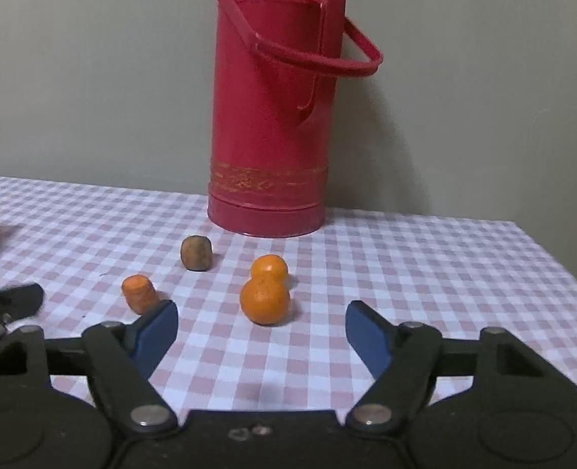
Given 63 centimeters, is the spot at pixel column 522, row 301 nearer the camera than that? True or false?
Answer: True.
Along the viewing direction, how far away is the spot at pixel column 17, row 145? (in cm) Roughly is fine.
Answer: It's 58 centimeters away.
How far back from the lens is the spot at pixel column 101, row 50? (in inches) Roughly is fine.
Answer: 20 inches or so.
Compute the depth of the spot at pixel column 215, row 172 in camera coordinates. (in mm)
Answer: Roughly 448 millimeters from the viewpoint.
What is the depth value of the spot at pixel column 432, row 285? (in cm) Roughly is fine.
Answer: It's 36 centimeters away.
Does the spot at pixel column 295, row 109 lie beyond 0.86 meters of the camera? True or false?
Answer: False.
